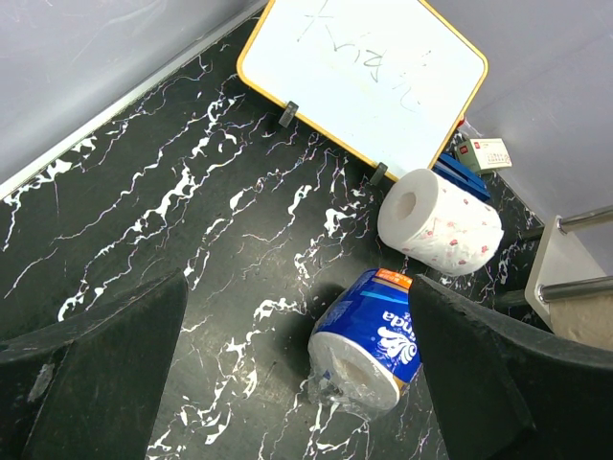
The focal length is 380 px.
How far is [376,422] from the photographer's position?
1.414 feet

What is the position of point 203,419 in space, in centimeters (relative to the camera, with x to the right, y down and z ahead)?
(-8.9, 17.2, 34.4)

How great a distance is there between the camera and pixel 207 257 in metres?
0.39

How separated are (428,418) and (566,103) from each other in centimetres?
53.3

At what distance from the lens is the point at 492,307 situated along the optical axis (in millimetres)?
590

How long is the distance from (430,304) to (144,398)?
0.09 metres

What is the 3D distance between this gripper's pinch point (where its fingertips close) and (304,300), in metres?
0.29

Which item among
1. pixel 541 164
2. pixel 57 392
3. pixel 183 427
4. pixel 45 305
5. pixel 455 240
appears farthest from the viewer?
pixel 541 164

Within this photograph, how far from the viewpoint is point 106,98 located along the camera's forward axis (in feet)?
1.25

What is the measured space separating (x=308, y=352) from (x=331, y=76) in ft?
1.07

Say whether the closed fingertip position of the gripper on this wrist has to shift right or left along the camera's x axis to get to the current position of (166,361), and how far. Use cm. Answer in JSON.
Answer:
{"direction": "left", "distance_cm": 4.4}

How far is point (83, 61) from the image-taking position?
0.33 m

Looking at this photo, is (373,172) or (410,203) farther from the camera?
(373,172)

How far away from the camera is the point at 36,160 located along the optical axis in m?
0.34

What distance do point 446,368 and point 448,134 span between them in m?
0.48

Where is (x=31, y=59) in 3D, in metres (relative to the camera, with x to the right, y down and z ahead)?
(-0.197, -0.127, 0.272)

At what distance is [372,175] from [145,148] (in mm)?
304

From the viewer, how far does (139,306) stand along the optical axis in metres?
0.11

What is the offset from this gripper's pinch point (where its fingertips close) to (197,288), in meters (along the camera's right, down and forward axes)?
(-0.100, 0.037, 0.225)

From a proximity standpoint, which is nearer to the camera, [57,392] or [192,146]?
[57,392]

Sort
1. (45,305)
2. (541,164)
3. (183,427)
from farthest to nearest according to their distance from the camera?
(541,164) → (183,427) → (45,305)

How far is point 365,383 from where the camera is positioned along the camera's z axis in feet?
1.10

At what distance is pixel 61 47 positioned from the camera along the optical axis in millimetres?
290

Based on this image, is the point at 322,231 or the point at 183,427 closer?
the point at 183,427

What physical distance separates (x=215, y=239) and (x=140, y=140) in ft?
0.42

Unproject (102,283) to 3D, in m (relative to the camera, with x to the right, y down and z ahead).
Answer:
(-0.177, 0.045, 0.334)

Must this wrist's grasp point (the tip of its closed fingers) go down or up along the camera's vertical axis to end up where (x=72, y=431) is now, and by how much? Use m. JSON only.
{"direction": "down", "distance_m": 0.022}
